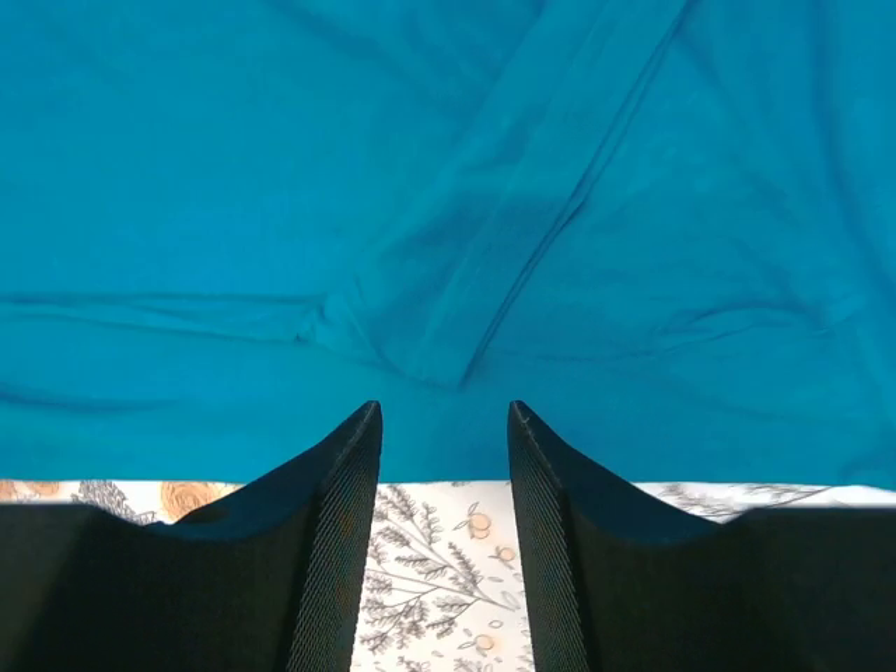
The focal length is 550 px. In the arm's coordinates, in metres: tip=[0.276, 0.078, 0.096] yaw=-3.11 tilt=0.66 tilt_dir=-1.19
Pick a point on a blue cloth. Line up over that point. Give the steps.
Blue cloth: pixel (611, 213)
Going straight down, the gripper lands at: (497, 340)
Gap right in the image ≈ 0.042 m
Gap up in the image ≈ 0.052 m
Image right, in the arm's axes = (cos(yaw), sin(yaw)) = (cos(-3.11), sin(-3.11)) = (-1.000, -0.032)
Image up, in the arm's axes = (-sin(yaw), cos(yaw)) = (0.032, -1.000)
Move = gap right × image right + gap up × image up = 0.042 × (-1.000, -0.032) + 0.052 × (0.032, -1.000) = (-0.040, -0.053) m
Target = tip + move = (0.276, 0.078) + (-0.040, -0.053) = (0.236, 0.025) m
Length of the move = √((-0.040)² + (-0.053)²) = 0.066 m
Already lined up (within 0.02 m)? 0.066 ≥ 0.02, so no
